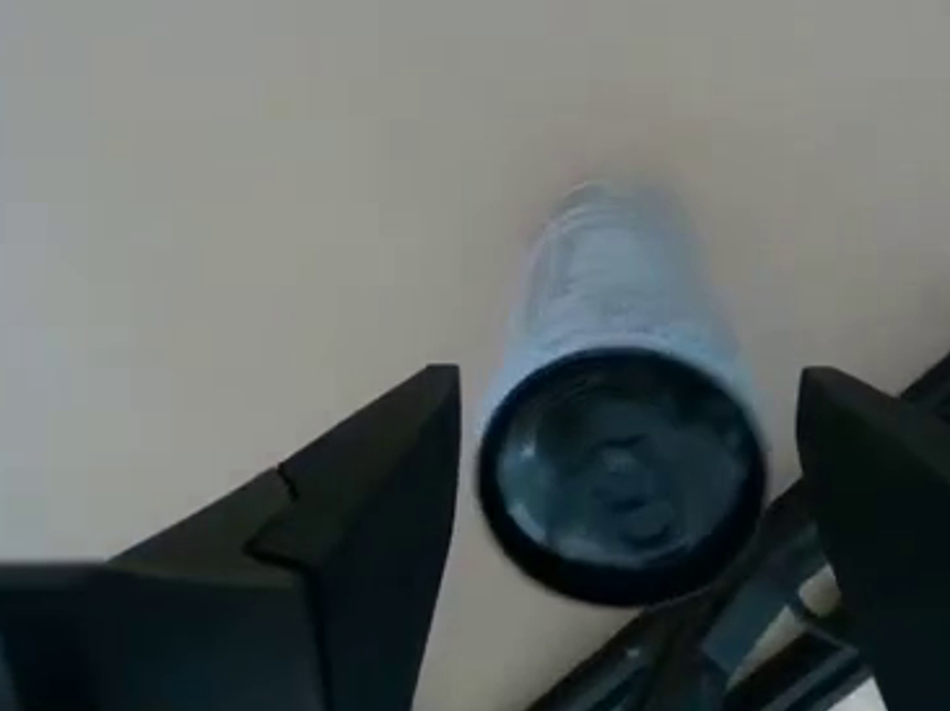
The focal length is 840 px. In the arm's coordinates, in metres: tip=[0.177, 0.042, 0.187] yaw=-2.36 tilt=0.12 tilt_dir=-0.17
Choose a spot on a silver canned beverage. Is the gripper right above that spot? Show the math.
Silver canned beverage: pixel (616, 445)
Spot straight below the gripper: (635, 313)
Gap right in the image ≈ -0.003 m
Gap up in the image ≈ -0.021 m
Image right, in the arm's axes = (cos(yaw), sin(yaw)) = (cos(-2.36), sin(-2.36)) = (-0.710, -0.704)
Image up, in the arm's axes = (-sin(yaw), cos(yaw)) = (0.704, -0.710)
Move = gap right × image right + gap up × image up = -0.003 × (-0.710, -0.704) + (-0.021) × (0.704, -0.710) = (-0.013, 0.017) m
Goal = tip + move = (0.177, 0.042) + (-0.013, 0.017) = (0.164, 0.059) m
Distance to move = √((-0.013)² + 0.017²) = 0.021 m
Lined up (within 0.02 m)? 0.021 ≥ 0.02, so no
